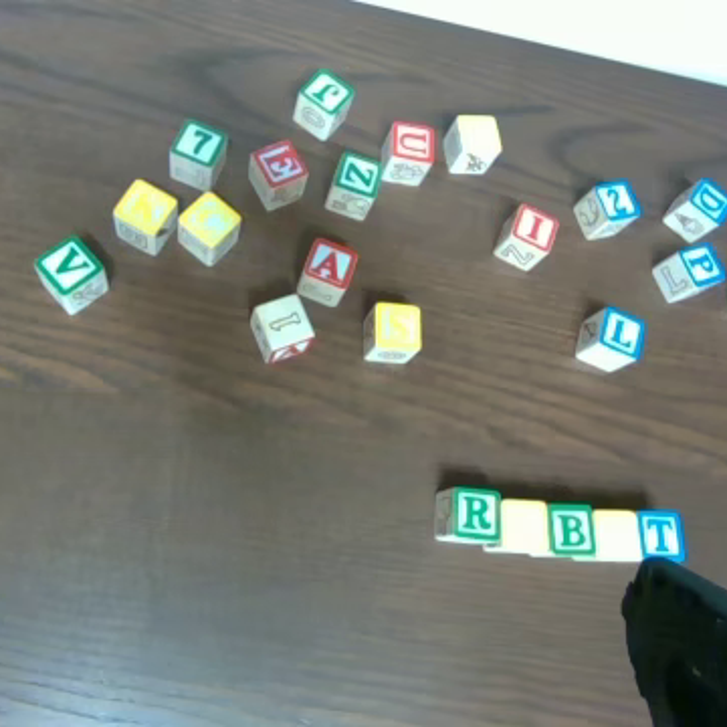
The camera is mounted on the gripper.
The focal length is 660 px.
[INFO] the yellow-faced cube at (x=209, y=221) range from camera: 16.3 inches
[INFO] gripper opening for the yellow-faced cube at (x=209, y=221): 1.5 inches
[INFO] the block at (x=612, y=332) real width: 1.6 inches
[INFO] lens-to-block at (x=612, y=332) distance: 17.3 inches
